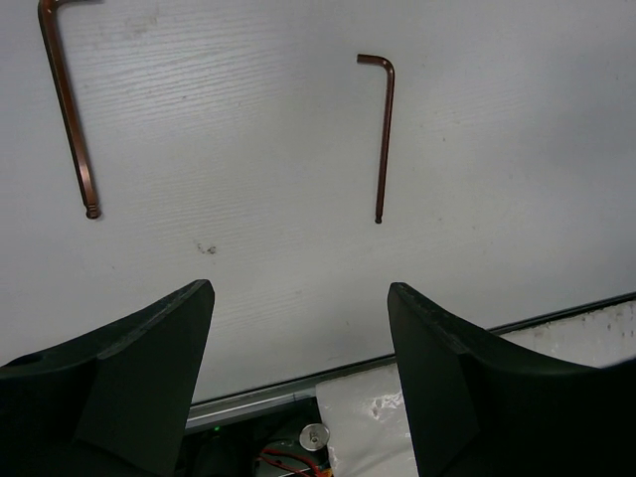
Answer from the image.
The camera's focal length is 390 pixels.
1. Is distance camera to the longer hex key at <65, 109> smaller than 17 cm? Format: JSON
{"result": false}
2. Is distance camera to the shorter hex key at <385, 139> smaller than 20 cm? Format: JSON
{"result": false}
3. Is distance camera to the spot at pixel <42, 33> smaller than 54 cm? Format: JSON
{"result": true}
